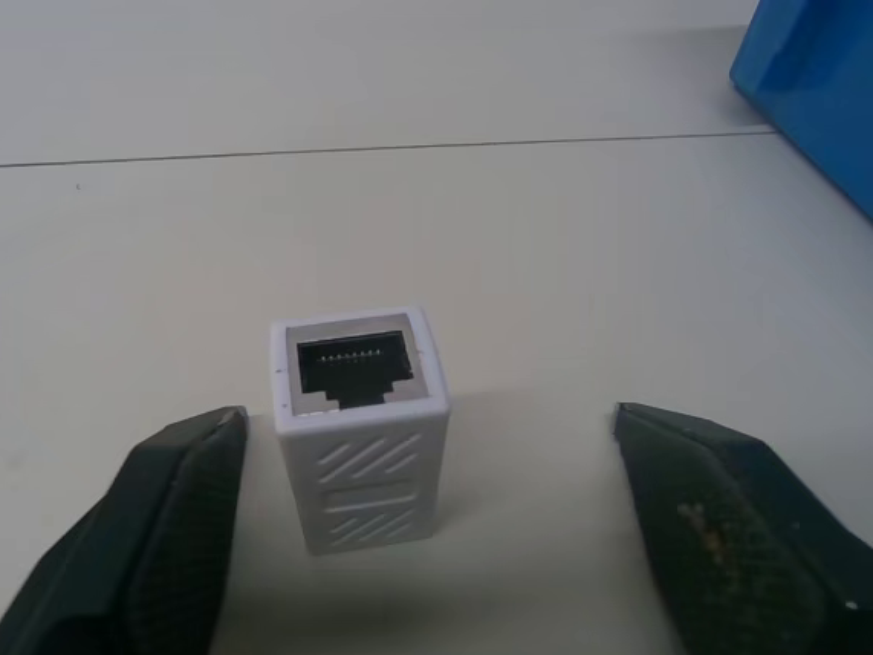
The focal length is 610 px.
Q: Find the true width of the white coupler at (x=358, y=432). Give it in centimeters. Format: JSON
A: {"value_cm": 2.2}
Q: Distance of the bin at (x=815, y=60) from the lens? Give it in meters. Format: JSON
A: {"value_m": 0.155}
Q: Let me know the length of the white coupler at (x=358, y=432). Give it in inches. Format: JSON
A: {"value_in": 1.4}
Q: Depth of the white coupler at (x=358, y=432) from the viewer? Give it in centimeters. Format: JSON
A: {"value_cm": 7.7}
